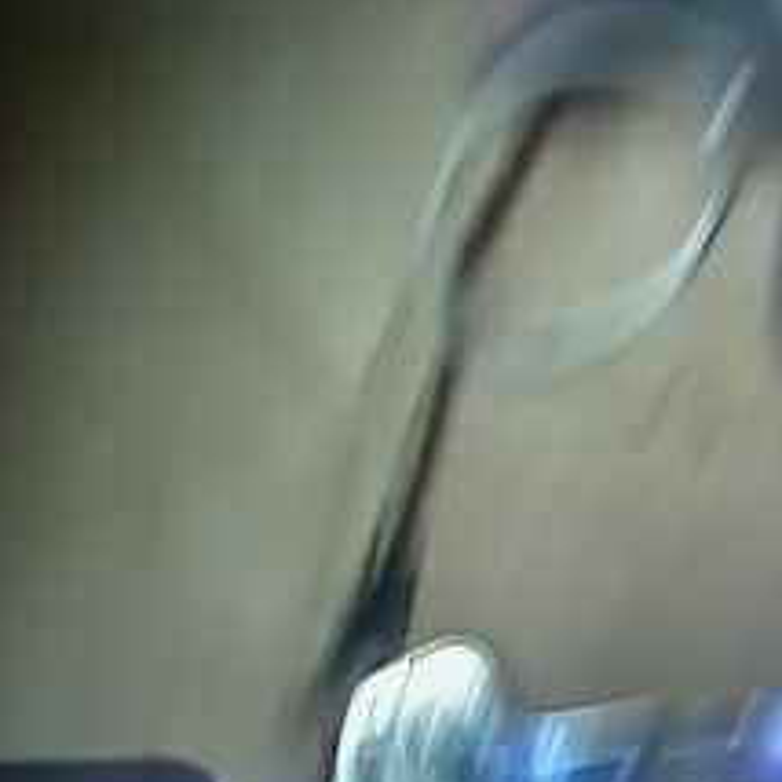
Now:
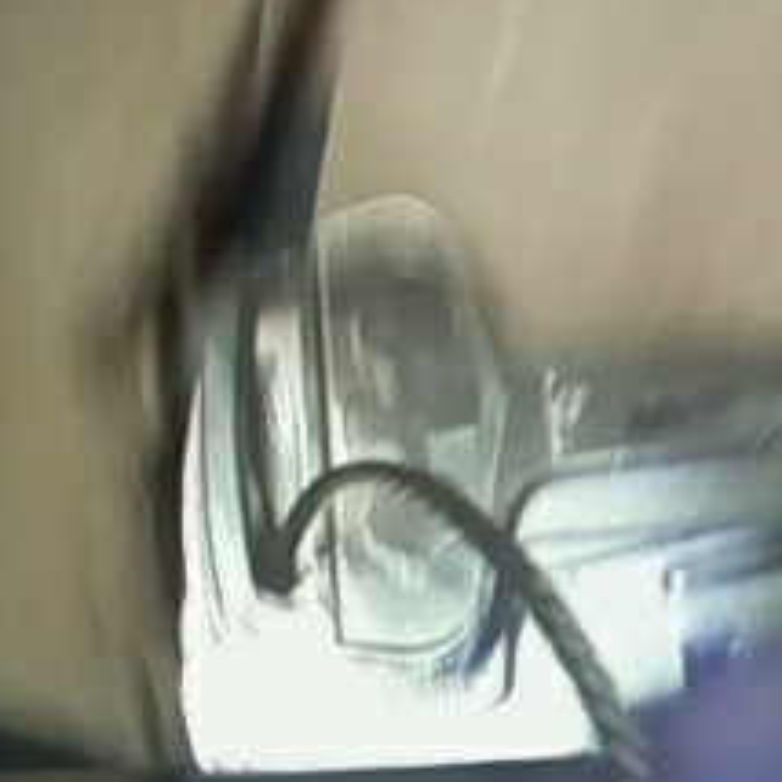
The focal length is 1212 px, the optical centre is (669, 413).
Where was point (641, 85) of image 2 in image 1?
[611, 570]
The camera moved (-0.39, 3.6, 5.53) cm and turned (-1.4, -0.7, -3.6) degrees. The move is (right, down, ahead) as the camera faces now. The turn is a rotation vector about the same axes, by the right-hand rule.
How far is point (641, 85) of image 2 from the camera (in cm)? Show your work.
Match in image 1: (611, 570)
Lens distortion: small
Corrected for the turn = (611, 570) rotated by (1.4, 0.7, 3.6) degrees = (617, 536)
Disparity in y = 536 - 85 = 451 px
Pixels from centre = 536 - 413 = 123 px
Depth = (focal length * move down - pixels from centre * move ahead) / disparity = (1212 * 3.6 - 123 * 5.53) / 451 = (4363.2 - 680.19) / 451 = 3683.01 / 451 = 8.2 cm
